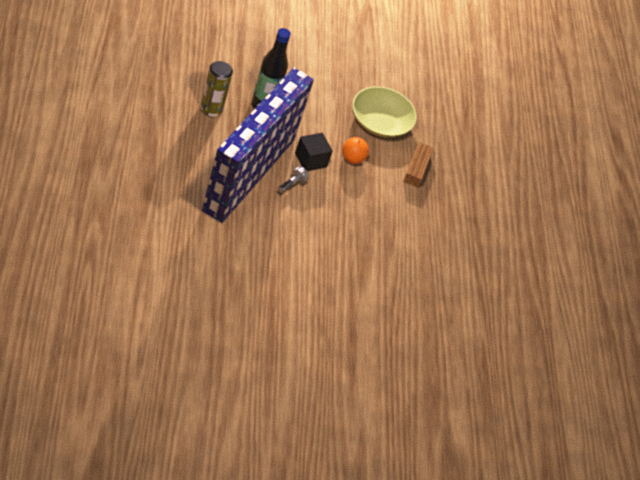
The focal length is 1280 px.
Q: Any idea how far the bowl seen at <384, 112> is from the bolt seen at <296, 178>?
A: around 0.35 metres
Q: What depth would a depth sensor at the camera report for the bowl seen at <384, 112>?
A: around 3.05 metres
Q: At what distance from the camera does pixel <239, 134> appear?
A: around 2.62 metres
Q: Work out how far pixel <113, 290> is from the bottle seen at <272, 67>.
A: around 0.64 metres
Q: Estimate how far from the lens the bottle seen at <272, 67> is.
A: around 2.85 metres
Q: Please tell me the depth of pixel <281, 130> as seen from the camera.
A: around 2.76 metres
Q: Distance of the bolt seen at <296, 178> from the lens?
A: around 2.83 metres
